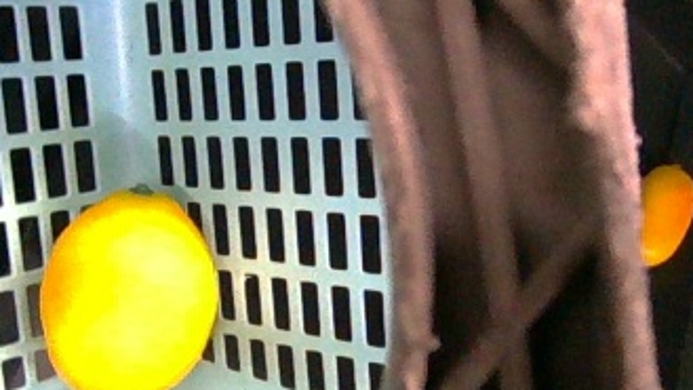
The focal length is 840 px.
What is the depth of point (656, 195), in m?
0.824
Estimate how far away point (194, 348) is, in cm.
31.9
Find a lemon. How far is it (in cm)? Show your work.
Pixel: (129, 298)
Edge pixels: (41, 297), (218, 297)
Span in the image = 218 - 41 = 177 px
Real span ≈ 6.3 cm
Depth = focal length × real span / span in the image = 840 × 6.3 / 177 = 29.9 cm
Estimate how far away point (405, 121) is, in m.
0.073
